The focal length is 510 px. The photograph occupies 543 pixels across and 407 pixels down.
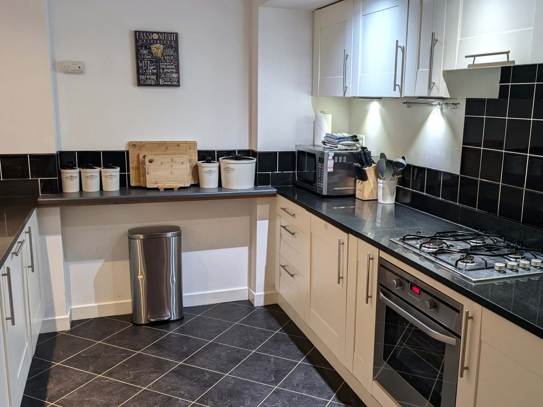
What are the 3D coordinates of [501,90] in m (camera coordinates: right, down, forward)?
(1.02, -0.50, 2.28)

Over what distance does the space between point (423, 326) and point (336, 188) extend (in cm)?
151

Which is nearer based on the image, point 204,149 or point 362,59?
point 362,59

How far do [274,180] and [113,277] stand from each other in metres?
1.34

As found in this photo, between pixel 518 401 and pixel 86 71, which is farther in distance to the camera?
pixel 86 71

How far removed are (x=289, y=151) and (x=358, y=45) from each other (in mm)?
988

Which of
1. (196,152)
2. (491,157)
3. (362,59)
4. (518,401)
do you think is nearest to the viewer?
(518,401)

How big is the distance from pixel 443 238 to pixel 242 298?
2037mm

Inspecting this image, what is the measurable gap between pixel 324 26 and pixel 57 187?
206 centimetres

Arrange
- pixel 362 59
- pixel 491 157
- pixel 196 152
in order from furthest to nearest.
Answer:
pixel 196 152, pixel 362 59, pixel 491 157

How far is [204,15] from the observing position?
11.6 ft

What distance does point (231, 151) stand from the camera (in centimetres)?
374

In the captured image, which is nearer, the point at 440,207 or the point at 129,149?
the point at 440,207

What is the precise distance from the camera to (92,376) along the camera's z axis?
2.85 metres

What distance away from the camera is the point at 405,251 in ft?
6.95

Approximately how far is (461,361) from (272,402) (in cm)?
120

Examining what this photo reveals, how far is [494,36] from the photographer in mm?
1938

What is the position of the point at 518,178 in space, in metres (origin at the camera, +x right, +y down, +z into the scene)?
(1.09, -0.11, 2.26)

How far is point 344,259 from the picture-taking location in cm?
261

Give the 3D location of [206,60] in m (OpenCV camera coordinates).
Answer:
(-0.46, -1.00, 3.59)

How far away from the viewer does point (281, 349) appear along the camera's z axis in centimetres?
316

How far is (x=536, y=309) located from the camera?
152 centimetres

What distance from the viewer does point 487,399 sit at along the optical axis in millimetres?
1633
